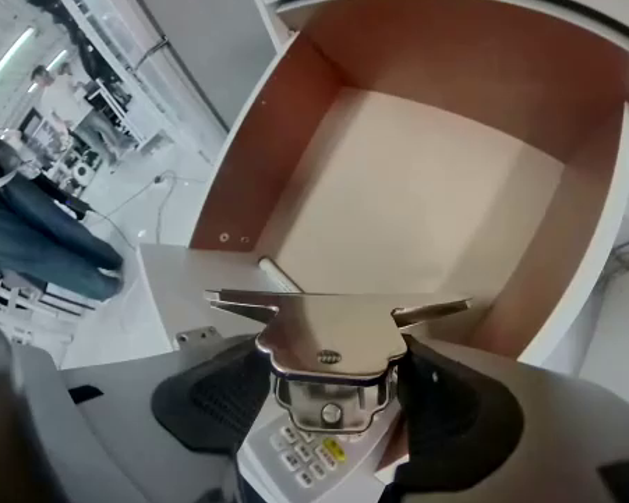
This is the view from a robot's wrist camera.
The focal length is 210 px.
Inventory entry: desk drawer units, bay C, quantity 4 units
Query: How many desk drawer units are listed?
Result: The entry lists 4 units.
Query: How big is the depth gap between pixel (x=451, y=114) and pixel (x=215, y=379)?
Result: Approximately 9.5 cm.
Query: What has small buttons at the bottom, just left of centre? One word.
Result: Keypad
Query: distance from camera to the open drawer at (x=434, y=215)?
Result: Looks like 17.2 cm.
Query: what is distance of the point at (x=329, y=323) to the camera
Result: I'd estimate 9.1 cm.
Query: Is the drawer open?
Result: Yes, the drawer is open.
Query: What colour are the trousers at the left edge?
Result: The trousers are blue.
